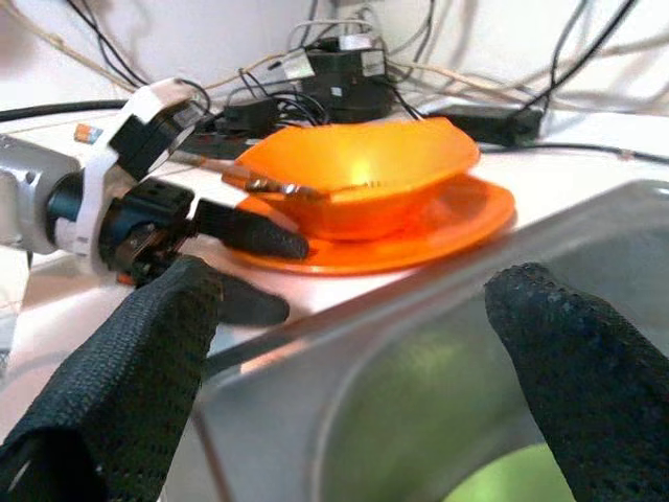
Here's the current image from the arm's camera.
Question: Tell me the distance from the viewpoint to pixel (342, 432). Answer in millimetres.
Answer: 185

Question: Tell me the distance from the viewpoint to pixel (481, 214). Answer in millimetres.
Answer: 309

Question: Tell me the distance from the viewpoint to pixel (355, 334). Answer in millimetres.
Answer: 221

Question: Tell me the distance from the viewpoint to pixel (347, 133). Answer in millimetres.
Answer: 361

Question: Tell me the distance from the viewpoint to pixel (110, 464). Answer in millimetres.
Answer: 56

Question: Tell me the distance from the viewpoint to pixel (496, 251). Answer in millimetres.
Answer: 282

